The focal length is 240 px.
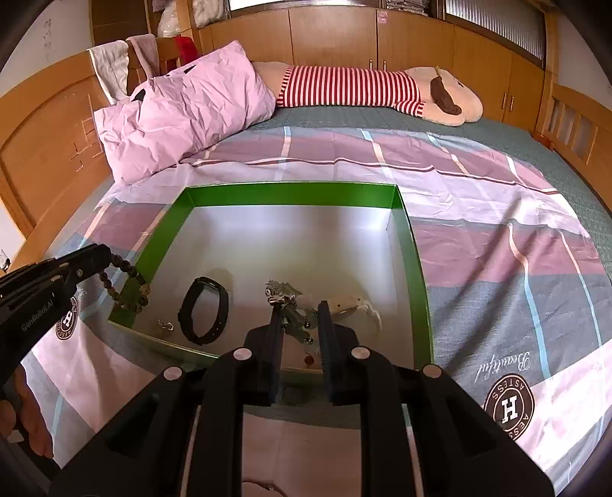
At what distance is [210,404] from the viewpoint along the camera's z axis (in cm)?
5.0

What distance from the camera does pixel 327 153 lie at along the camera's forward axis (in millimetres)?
471

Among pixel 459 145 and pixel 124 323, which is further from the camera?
pixel 459 145

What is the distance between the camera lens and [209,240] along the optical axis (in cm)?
31.8

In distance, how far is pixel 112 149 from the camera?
437 mm

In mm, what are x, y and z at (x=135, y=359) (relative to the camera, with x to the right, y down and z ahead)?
(-193, 128, 200)

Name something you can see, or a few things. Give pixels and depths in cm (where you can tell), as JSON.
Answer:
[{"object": "cream bracelet", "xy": [355, 306]}, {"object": "black band", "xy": [204, 310]}, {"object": "dark bead bracelet", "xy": [126, 282]}, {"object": "green-walled box", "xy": [290, 194], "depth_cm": 28.0}]

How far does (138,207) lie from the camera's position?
1.350 feet

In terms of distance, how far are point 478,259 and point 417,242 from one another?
0.096 meters

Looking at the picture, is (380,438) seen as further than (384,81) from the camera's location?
No

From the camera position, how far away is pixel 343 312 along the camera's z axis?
204 millimetres

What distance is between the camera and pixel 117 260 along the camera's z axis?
15.2cm

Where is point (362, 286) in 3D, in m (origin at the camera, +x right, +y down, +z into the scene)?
(0.066, 0.041, 0.250)

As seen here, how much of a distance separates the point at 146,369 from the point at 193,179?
37.6cm

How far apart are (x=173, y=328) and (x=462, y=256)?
0.368 metres

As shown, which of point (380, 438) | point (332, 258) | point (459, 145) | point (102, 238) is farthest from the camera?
point (459, 145)

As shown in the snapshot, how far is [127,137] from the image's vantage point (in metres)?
0.465

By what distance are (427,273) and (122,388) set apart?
0.386 metres
